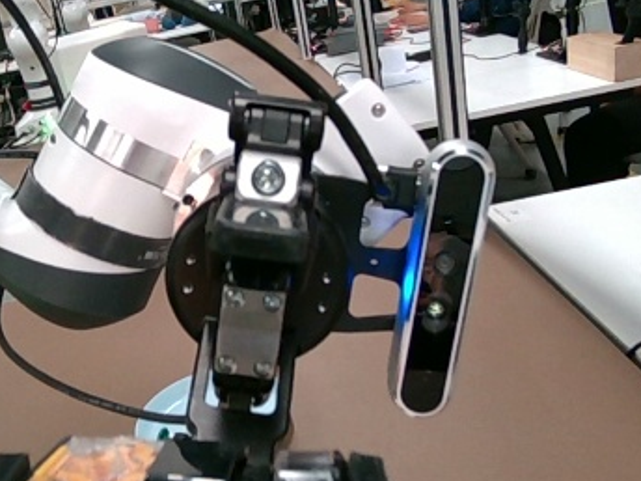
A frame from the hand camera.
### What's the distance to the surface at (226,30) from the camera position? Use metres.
The estimated depth of the surface at (226,30) from the camera is 0.325 metres.

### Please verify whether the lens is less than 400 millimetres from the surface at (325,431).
No

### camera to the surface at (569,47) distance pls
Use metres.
In this image, the depth of the surface at (569,47) is roughly 2.113 metres.

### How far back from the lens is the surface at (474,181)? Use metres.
The surface at (474,181) sits 0.304 metres from the camera.

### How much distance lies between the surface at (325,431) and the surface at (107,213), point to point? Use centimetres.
Between the surface at (325,431) and the surface at (107,213), the distance is 51.6 centimetres.

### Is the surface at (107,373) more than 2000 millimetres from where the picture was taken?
No

